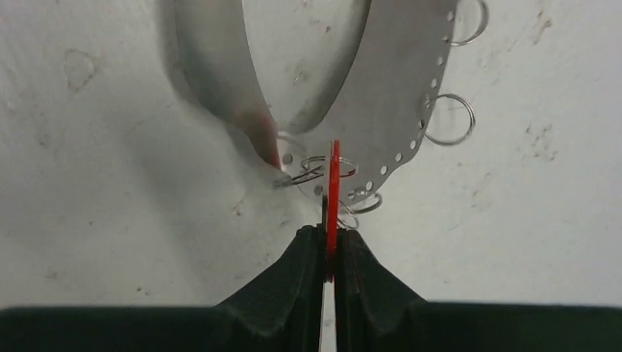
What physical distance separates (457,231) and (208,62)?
16.1 centimetres

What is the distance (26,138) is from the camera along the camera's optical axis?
13.1 cm

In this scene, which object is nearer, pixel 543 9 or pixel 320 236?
pixel 320 236

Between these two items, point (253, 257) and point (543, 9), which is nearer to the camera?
point (253, 257)

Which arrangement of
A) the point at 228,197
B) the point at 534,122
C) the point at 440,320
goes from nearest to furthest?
the point at 440,320 < the point at 228,197 < the point at 534,122

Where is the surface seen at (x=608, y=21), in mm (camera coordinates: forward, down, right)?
(230, -90, 172)

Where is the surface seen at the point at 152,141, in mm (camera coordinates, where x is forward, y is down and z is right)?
(147, -12, -54)

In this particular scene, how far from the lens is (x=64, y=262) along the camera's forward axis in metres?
0.147

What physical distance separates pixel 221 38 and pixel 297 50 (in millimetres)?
29

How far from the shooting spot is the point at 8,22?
121 mm

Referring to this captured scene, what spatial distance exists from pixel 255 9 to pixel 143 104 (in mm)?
50

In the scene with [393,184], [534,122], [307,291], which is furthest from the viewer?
[534,122]

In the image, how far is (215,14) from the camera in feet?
0.465

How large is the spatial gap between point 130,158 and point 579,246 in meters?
0.309

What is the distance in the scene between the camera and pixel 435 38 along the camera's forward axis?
0.180 m

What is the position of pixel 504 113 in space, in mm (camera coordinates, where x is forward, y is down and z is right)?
(217, -33, 103)

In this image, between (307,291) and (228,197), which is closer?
(307,291)

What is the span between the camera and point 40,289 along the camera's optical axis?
0.147 meters

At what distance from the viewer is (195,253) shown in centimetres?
16.7

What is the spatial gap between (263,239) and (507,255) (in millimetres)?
168

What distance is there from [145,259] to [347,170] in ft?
0.287

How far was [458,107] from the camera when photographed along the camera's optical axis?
20.1 centimetres

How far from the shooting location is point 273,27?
0.497 ft
